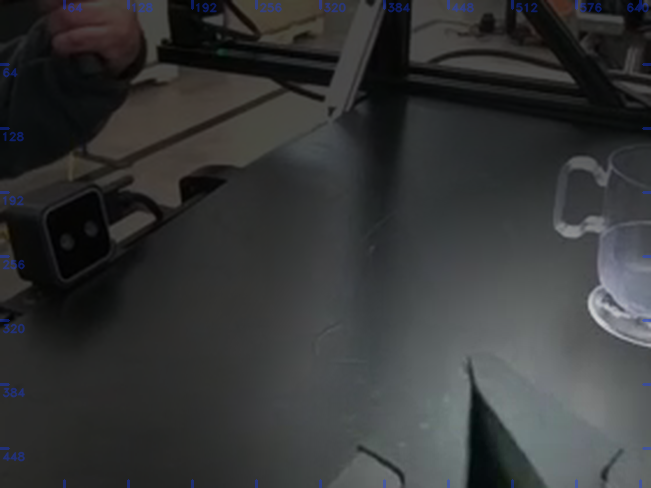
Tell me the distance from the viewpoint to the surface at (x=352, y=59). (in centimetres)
69 cm
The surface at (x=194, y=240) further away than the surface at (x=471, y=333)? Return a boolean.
true
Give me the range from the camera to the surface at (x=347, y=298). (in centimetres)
41 cm
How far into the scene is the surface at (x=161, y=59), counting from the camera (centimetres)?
87 cm
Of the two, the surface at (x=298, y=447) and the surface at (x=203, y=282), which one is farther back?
the surface at (x=203, y=282)
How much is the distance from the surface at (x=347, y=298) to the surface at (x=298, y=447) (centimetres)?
11 cm
